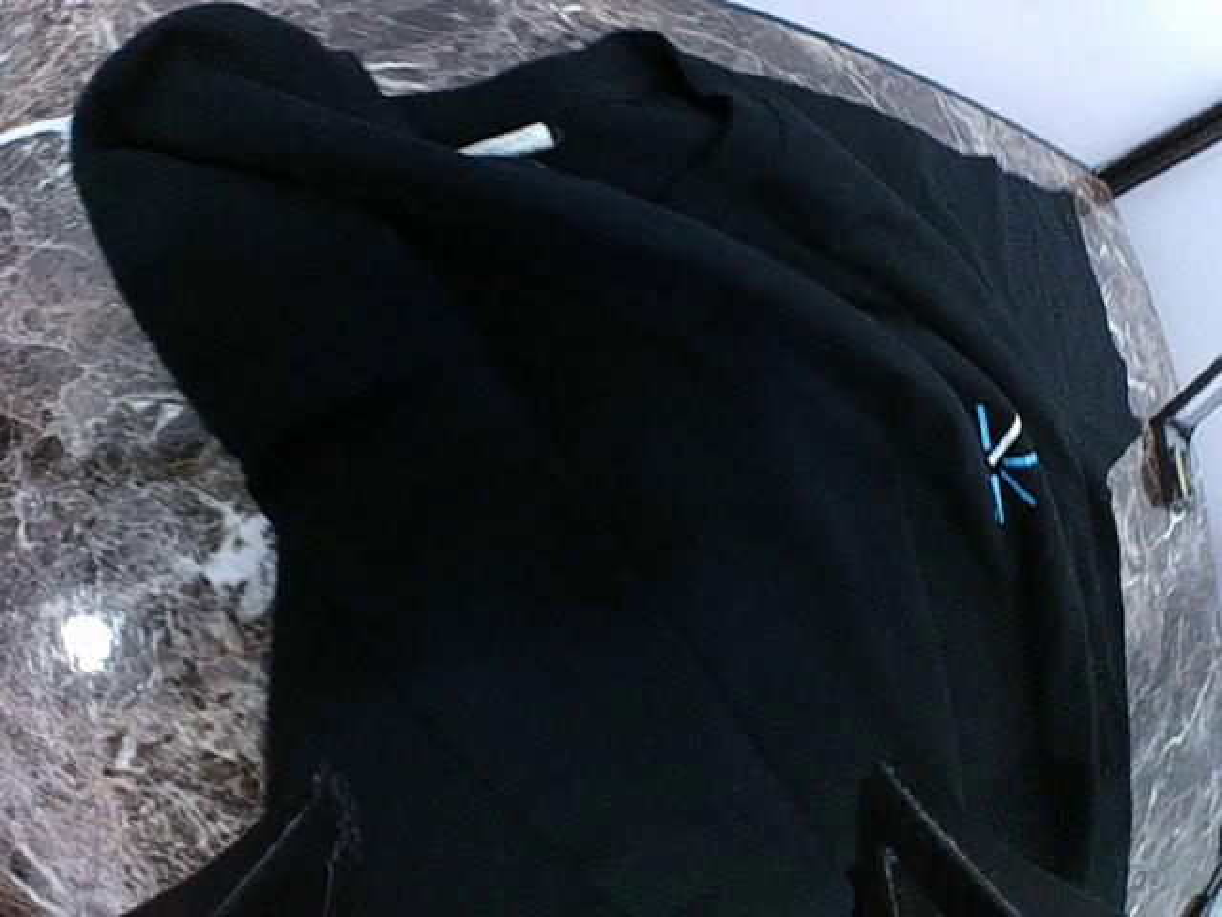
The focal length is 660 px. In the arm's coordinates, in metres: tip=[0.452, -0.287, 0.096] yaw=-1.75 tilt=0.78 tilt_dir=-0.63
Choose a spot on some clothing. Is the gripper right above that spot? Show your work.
Clothing: at (604, 421)
Going straight down, the gripper lands at: (505, 747)
Offset right in the picture ≈ 0.026 m
Offset up in the picture ≈ 0.086 m
Picture right, in the arm's axes = (cos(yaw), sin(yaw)) = (cos(-1.75), sin(-1.75)) = (-0.178, -0.984)
Picture up, in the arm's axes = (-sin(yaw), cos(yaw)) = (0.984, -0.178)
Move = offset right × picture right + offset up × picture up = 0.026 × (-0.178, -0.984) + 0.086 × (0.984, -0.178) = (0.080, -0.041) m
Target = tip + move = (0.452, -0.287) + (0.080, -0.041) = (0.532, -0.328) m
Length of the move = √(0.080² + (-0.041)²) = 0.090 m
Lined up (within 0.02 m)? 0.090 ≥ 0.02, so no
